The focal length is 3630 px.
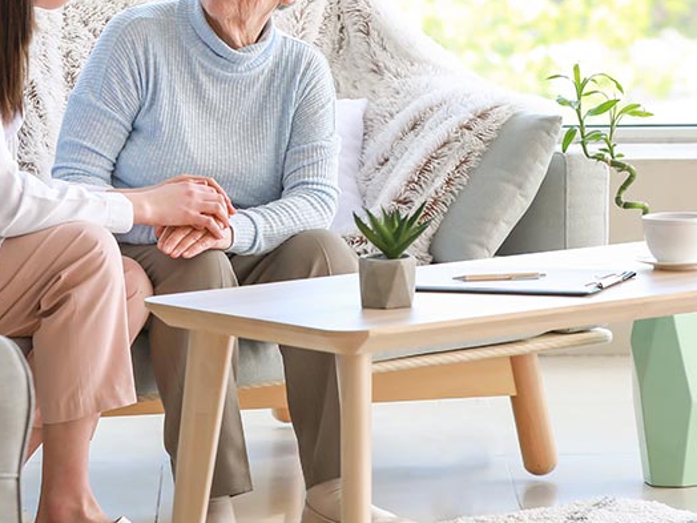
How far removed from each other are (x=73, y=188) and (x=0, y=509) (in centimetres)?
212

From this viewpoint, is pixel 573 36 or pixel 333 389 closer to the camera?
pixel 333 389

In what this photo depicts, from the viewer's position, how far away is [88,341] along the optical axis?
17.0 ft

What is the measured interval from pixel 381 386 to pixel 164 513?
419 millimetres

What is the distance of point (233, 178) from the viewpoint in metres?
6.03

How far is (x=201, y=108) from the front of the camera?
6019mm

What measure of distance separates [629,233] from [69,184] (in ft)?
10.2

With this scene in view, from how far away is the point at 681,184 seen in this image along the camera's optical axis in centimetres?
852

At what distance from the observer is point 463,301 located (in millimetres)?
4434

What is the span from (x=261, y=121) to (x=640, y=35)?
3.16 meters

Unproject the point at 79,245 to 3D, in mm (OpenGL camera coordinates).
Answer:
(-388, 23, -5223)

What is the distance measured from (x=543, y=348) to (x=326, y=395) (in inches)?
20.8

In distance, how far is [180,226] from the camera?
18.3 feet

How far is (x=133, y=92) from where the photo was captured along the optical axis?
5.98m

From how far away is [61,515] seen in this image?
5207mm

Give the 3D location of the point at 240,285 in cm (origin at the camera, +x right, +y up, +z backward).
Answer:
(-18, -4, -592)

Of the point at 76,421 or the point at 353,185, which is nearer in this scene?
the point at 76,421

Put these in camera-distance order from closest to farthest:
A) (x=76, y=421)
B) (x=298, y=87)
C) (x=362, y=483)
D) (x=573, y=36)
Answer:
(x=362, y=483), (x=76, y=421), (x=298, y=87), (x=573, y=36)

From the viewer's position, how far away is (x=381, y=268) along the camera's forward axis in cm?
431

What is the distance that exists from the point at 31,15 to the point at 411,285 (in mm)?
1099

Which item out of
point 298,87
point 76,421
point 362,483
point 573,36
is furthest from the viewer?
point 573,36

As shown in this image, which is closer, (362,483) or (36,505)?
(362,483)

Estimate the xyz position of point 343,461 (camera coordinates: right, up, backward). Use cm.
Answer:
(-1, -22, -409)
